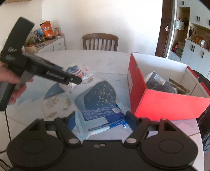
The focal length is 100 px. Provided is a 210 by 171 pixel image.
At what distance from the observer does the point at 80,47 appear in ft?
4.21

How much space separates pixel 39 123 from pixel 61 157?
0.154 feet

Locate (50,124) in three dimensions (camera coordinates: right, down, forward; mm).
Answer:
(-50, 34, 78)

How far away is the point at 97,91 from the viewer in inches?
12.99

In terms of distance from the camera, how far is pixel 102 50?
0.64 metres

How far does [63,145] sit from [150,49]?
57.61 inches

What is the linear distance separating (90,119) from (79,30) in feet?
4.37

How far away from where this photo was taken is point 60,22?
1021mm

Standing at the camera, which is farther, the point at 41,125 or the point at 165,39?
the point at 165,39

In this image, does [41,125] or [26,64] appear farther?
[26,64]

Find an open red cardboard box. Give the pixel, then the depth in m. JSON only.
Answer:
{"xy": [163, 105], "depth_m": 0.195}

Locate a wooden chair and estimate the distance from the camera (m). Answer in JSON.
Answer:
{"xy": [100, 36], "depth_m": 1.122}

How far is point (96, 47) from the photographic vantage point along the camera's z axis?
4.100 feet

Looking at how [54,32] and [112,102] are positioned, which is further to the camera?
[54,32]

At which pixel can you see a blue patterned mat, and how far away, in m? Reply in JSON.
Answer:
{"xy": [99, 94], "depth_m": 0.318}

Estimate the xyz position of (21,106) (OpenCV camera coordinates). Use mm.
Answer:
(-292, 61, 256)

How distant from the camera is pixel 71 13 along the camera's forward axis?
3.091ft

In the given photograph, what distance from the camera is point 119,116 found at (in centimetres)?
13.0

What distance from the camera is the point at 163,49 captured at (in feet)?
8.59

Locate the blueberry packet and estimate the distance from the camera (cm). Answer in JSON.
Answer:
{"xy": [74, 69], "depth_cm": 23.3}

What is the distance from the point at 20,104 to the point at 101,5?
4.195 ft
